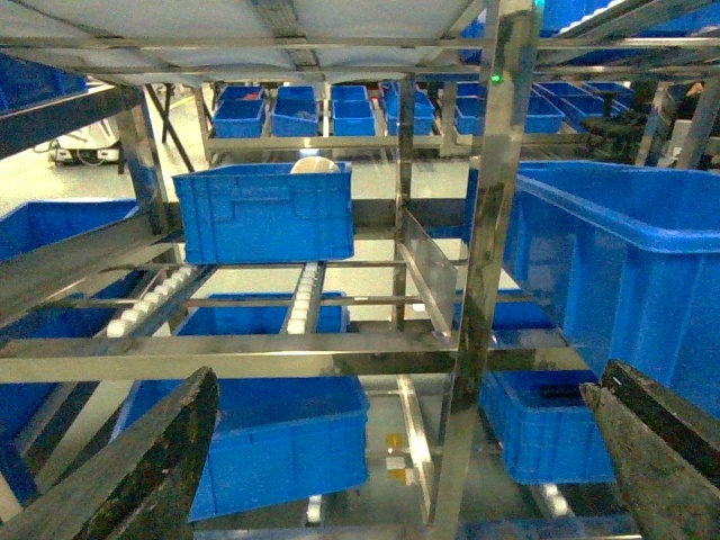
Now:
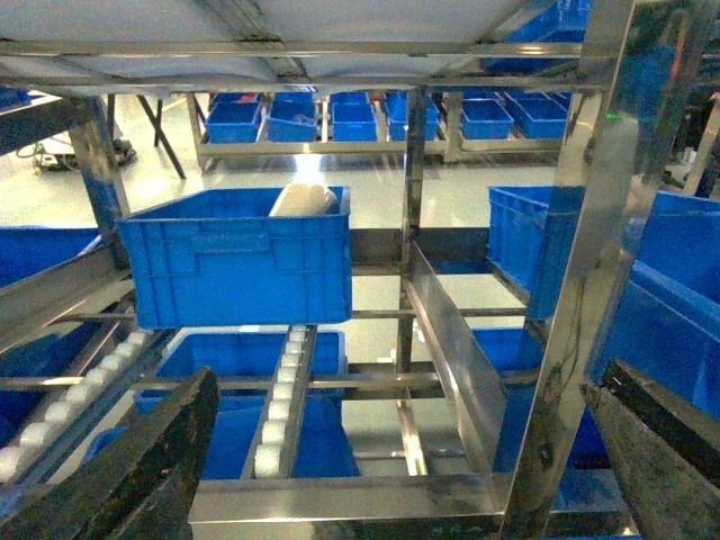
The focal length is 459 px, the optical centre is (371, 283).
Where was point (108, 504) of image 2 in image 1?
on the gripper
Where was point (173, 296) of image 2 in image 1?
[214, 238]
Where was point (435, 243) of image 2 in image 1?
[423, 211]
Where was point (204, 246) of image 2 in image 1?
[239, 197]
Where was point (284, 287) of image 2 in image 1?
[300, 231]
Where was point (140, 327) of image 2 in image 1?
[187, 263]
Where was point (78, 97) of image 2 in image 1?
[127, 85]
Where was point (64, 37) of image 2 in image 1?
[158, 34]
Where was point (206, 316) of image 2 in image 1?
[239, 254]
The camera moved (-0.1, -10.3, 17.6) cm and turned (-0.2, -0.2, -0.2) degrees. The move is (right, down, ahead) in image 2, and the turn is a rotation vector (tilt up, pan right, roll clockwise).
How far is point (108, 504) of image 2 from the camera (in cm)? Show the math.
Same point in image 1: it moves with the camera, so can't triangulate
Depth by eye ~ 6.4 cm
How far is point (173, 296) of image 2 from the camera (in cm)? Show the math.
Same point in image 1: (214, 238)
Lens distortion: small
With the camera's turn undone = (214, 238) rotated by (0.2, 0.2, 0.2) degrees = (216, 236)
Parallax in y = 236 - 296 = -60 px
Pixels from centre = 236 - 283 = -47 px
Depth = (focal length * move down - pixels from centre * move ahead) / parallax = (459 * (-10.3) - (-47) * 17.6) / (-60) = (-4727.7 - (-827.2)) / (-60) = -3900.5 / (-60) = 65.0 cm
